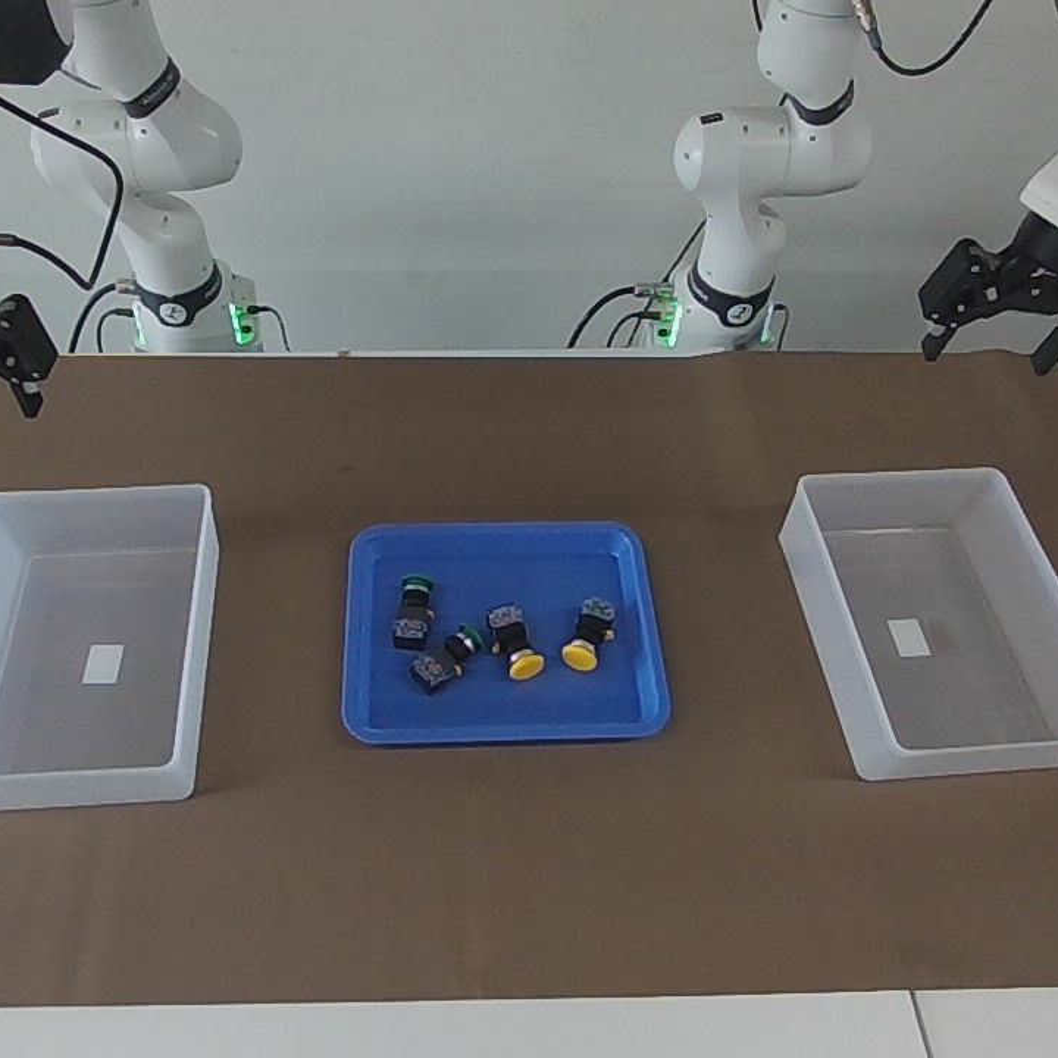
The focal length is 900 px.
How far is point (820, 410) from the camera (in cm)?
119.0
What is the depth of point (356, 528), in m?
1.07
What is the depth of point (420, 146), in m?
1.68
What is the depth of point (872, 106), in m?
1.65
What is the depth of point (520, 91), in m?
1.60
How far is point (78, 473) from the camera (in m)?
1.11
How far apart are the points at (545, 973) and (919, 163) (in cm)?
167.3
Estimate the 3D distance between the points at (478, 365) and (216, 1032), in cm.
83.8
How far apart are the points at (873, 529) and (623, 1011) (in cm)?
61.9
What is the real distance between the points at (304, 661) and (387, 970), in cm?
31.8
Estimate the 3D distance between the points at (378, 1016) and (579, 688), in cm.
36.4
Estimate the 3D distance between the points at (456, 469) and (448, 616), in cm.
21.6
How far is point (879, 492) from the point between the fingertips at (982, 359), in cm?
32.1
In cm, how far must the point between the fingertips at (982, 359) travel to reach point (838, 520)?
36.0
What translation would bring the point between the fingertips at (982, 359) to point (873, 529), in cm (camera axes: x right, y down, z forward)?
6.4, 13.9, 33.8
